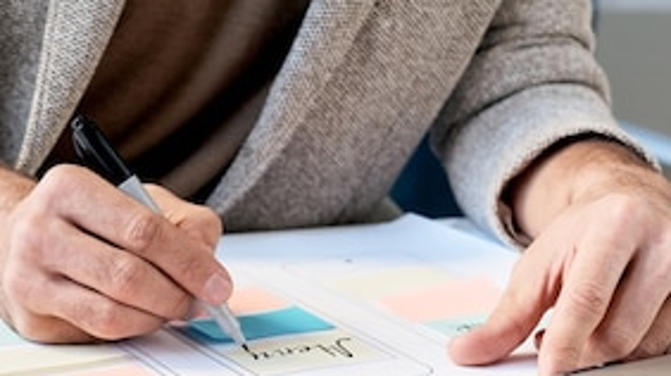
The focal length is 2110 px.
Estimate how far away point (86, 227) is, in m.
0.84
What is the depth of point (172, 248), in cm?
83.0
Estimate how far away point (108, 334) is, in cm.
83.9
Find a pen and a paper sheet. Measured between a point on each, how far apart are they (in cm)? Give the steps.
Pen: pixel (139, 193), depth ≈ 88.4 cm
Paper sheet: pixel (189, 374), depth ≈ 82.0 cm
Offset in the image plane ≈ 8.1 cm
Depth offset = 88.4 - 82.0 = 6.4 cm
Total distance = sqrt(offset in the image plane^2 + depth offset^2) = sqrt(8.1^2 + 6.4^2) = 10.3 cm
